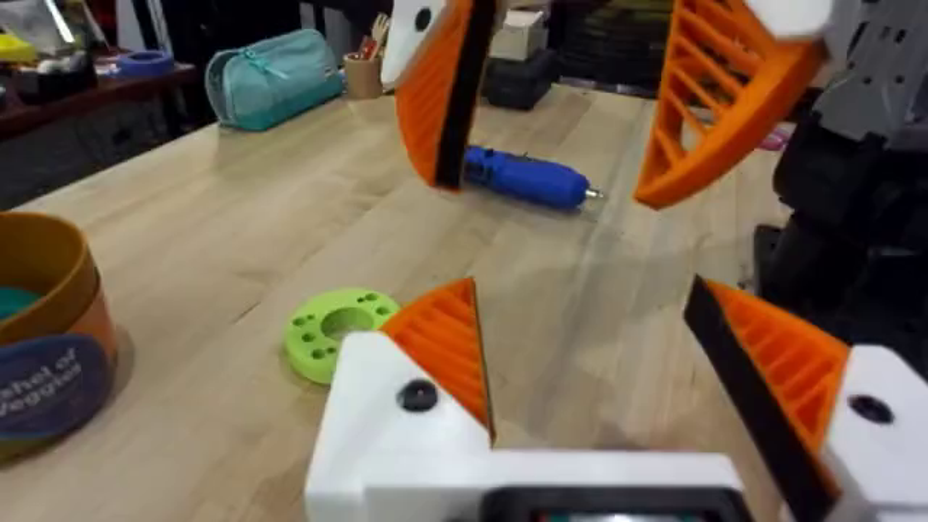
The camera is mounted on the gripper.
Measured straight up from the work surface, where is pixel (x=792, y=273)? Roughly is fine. 3 cm
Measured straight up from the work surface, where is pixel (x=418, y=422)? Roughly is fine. 21 cm
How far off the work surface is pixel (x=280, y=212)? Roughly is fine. 0 cm
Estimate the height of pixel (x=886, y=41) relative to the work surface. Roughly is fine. 22 cm
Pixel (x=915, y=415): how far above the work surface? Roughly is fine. 22 cm
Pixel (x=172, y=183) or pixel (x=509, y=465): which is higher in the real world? pixel (x=509, y=465)
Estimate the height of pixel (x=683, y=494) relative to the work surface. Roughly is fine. 22 cm
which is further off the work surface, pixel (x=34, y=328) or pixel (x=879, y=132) pixel (x=879, y=132)
